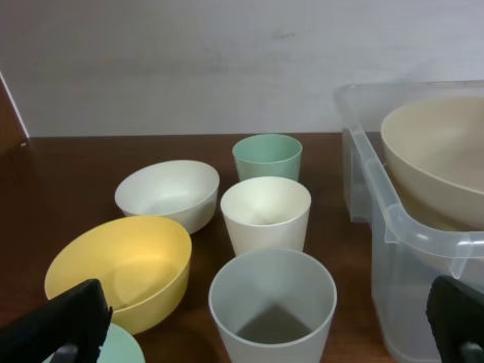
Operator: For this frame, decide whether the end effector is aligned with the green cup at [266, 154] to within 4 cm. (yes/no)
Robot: No.
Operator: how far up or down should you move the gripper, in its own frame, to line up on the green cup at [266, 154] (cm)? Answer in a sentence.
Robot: For the arm to point straight at the green cup at [266, 154], its up/down shift in the gripper's own frame is 8.3 cm down.
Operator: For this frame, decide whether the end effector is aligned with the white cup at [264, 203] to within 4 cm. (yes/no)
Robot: No.
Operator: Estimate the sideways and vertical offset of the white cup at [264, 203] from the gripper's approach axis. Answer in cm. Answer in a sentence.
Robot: To line the gripper up with the white cup at [264, 203] in its own frame, it should move 0.7 cm left and 9.7 cm down.
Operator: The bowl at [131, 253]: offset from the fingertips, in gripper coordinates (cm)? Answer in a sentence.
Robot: In the end effector's frame, the offset from the fingertips to the bowl at [131, 253] is 14.4 cm left, 14.9 cm down and 20.2 cm forward.
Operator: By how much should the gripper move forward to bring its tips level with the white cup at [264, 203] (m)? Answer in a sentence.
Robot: Ignoring sideways offset, the white cup at [264, 203] is ahead of the fingertips along the gripper's pointing direction by 0.215 m.
